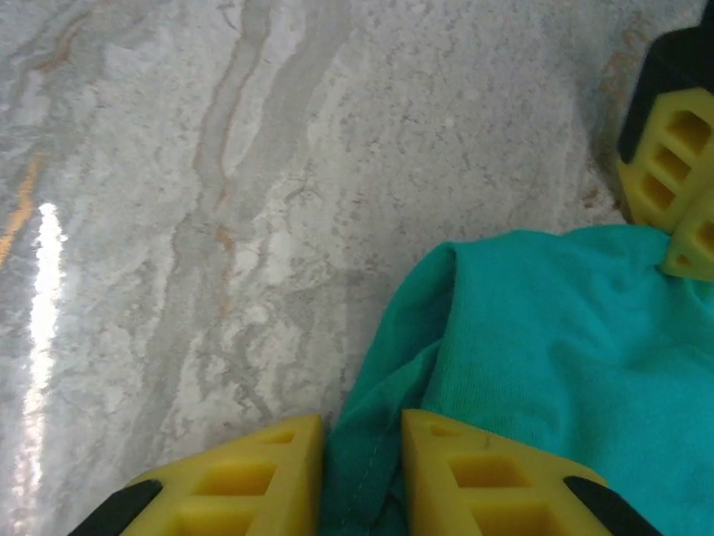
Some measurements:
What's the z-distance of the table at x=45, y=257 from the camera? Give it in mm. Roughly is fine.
Approximately 89mm.

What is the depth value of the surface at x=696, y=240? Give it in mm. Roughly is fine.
Approximately 111mm.

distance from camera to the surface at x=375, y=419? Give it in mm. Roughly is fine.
Approximately 92mm.

